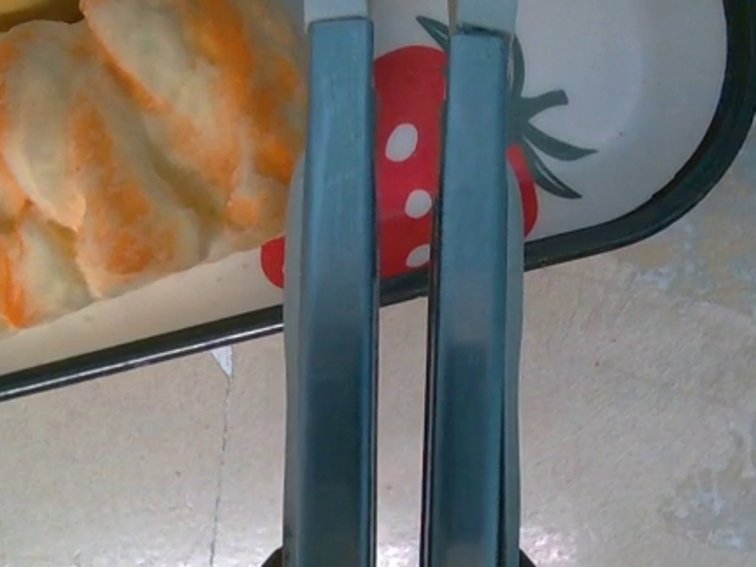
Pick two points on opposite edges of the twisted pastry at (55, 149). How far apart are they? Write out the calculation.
Physical size ≈ 5.4 cm
Edges: (13, 29), (108, 296)
Size in pixels = √((108 − 13)² + (296 − 29)²) = 283 px
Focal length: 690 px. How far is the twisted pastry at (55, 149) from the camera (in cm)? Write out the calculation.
Depth = focal length × physical size ÷ size in pixels = 690 × 5.4 ÷ 283 = 13.2 cm
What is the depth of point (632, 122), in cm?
17.3
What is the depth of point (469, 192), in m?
0.081
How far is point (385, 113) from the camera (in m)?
0.172
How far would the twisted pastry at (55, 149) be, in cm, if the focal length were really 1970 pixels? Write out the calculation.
Depth = focal length × physical size ÷ size in pixels = 1970 × 5.4 ÷ 283 = 37.6 cm
